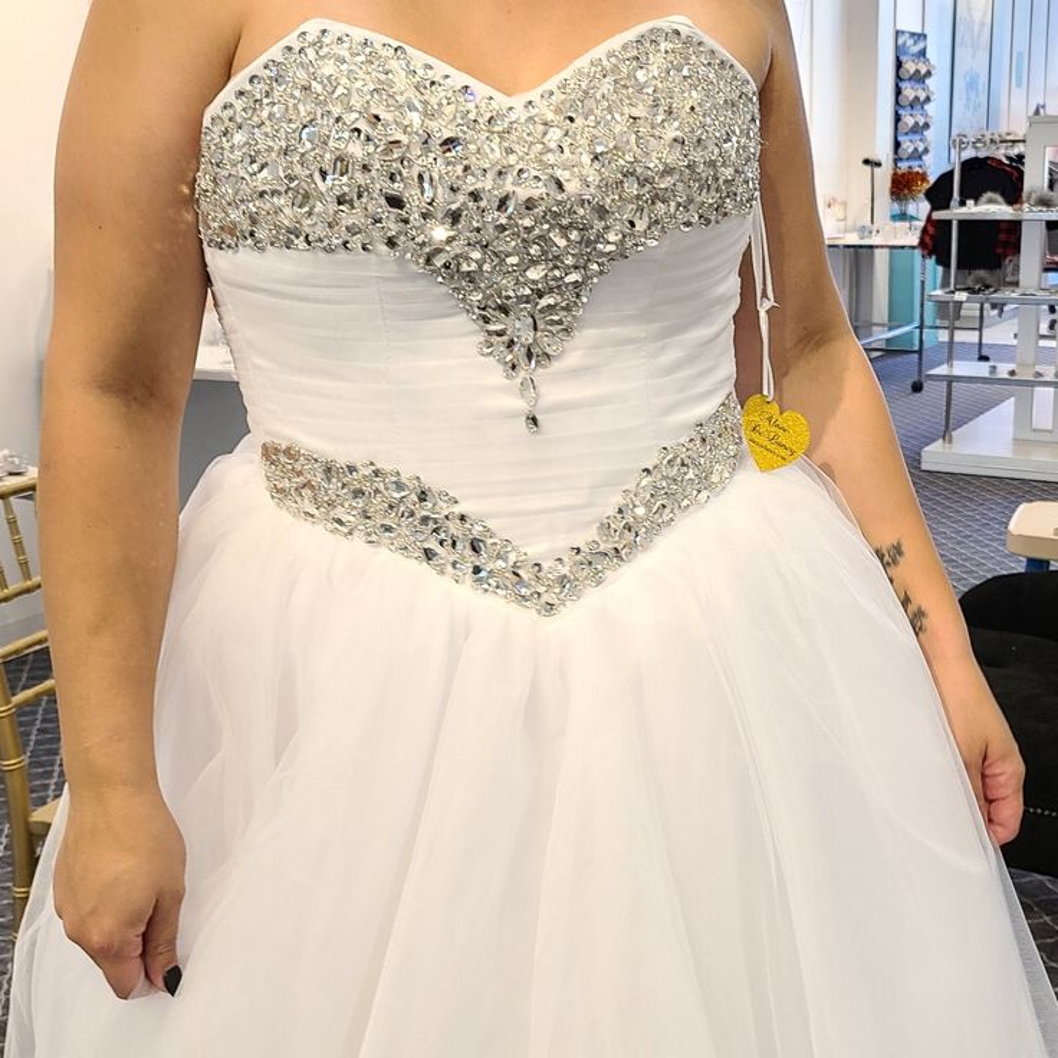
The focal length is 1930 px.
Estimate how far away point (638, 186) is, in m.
1.137
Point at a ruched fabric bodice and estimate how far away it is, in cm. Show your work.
Location: (482, 262)
Opposite edges: (206, 240), (736, 279)
Size in pixels = sqrt((736 - 206)^2 + (279 - 240)^2) = 531 px
Real size: about 31.5 cm
Distance from the camera = focal length * real size / size in pixels = 1930 * 31.5 / 531 = 114.5 cm
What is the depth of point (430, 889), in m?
1.044
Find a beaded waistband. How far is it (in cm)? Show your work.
Location: (476, 542)
Opposite edges: (282, 508), (726, 482)
Size in pixels = sqrt((726 - 282)^2 + (508 - 482)^2) = 445 px
Real size: about 26.7 cm
Distance from the camera = focal length * real size / size in pixels = 1930 * 26.7 / 445 = 115.8 cm
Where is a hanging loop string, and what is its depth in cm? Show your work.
Location: (762, 292)
Opposite edges: (758, 193), (769, 400)
Size in pixels = sqrt((769 - 758)^2 + (400 - 193)^2) = 207 px
Real size: about 14.3 cm
Distance from the camera = focal length * real size / size in pixels = 1930 * 14.3 / 207 = 133.3 cm
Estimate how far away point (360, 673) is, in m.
1.096
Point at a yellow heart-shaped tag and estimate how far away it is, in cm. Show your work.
Location: (774, 433)
Opposite edges: (748, 400), (794, 459)
Size in pixels = sqrt((794 - 748)^2 + (459 - 400)^2) = 75 px
Real size: about 5.0 cm
Distance from the camera = focal length * real size / size in pixels = 1930 * 5.0 / 75 = 128.7 cm
